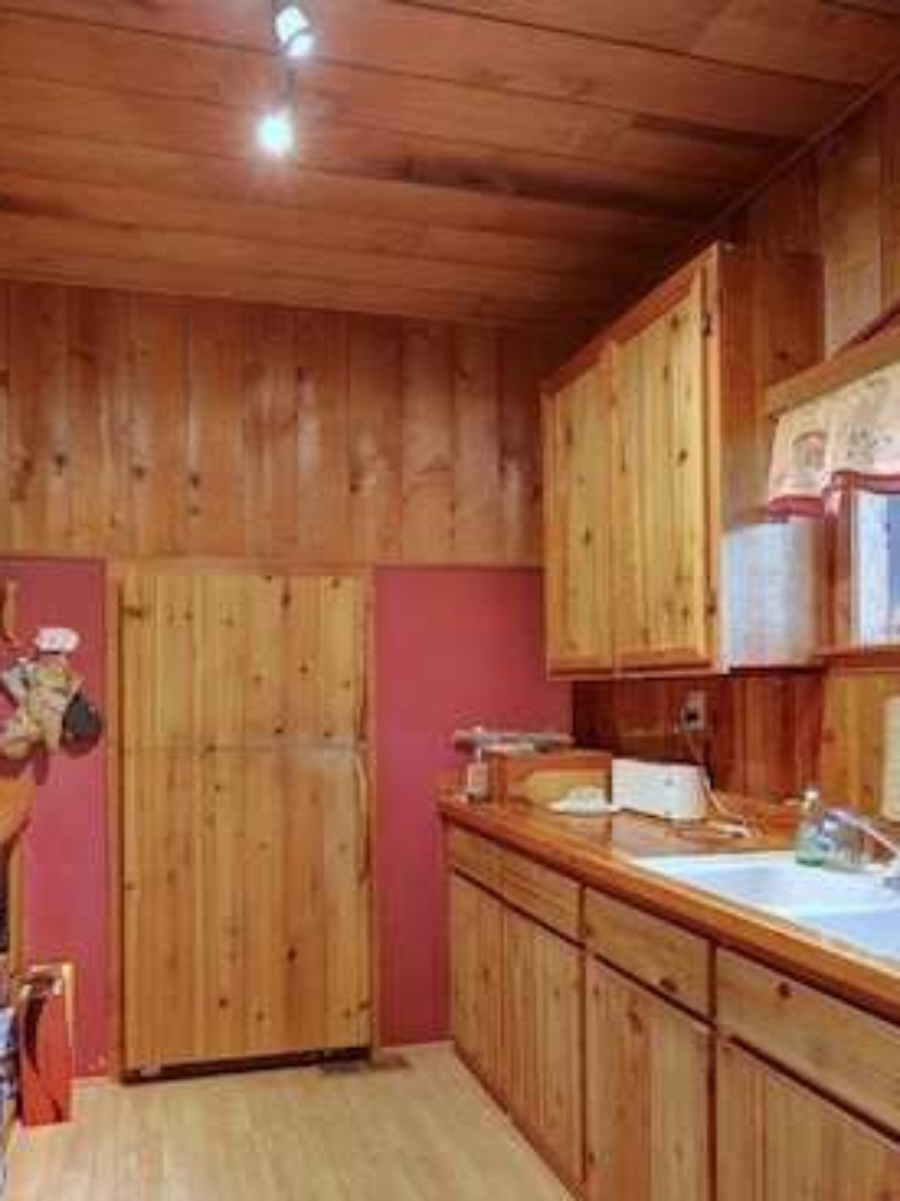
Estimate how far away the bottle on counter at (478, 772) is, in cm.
308.0
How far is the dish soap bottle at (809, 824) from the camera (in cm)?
196.3
